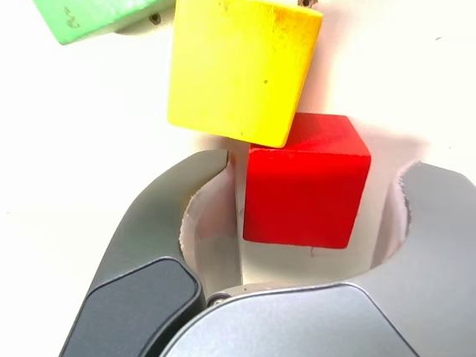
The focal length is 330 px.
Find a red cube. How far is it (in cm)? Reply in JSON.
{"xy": [305, 185], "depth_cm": 10.7}
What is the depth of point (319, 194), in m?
0.108
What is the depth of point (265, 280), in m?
0.191
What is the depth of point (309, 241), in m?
0.116
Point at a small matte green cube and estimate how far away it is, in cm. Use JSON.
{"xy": [77, 10], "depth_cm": 9.8}
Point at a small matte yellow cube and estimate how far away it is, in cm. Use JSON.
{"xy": [242, 50], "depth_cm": 9.3}
